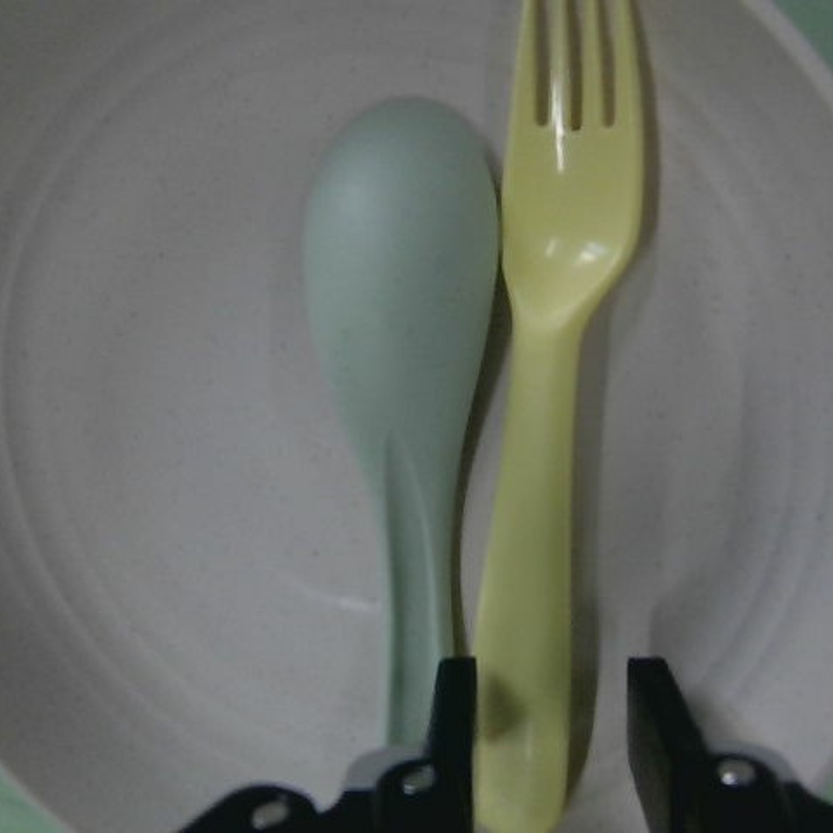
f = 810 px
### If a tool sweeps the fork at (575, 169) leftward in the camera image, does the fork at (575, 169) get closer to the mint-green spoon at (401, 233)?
yes

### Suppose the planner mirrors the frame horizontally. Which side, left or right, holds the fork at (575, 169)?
left

